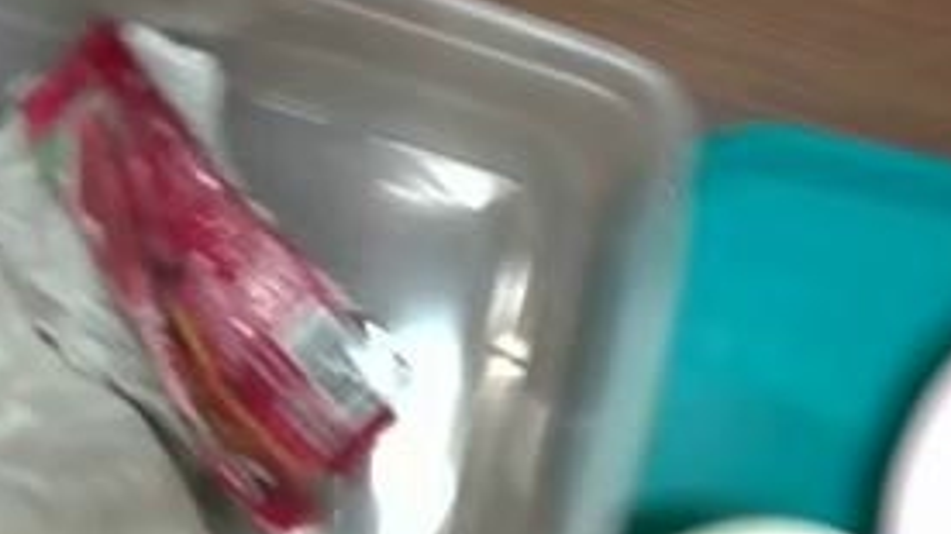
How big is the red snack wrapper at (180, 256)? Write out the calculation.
True span ≈ 12.9 cm
Opposite edges: (46, 76), (343, 473)
Span in the image = √((343 - 46)² + (473 - 76)²) = 496 px
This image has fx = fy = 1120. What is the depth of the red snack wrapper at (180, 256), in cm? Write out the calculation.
Distance from the camera = focal length · true span / span in the image = 1120 · 12.9 / 496 = 29.1 cm
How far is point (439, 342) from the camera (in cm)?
33.8
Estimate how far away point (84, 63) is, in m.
0.282
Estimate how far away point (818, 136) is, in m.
0.341
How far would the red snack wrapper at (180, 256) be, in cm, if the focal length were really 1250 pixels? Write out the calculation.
Distance from the camera = focal length · true span / span in the image = 1250 · 12.9 / 496 = 32.5 cm
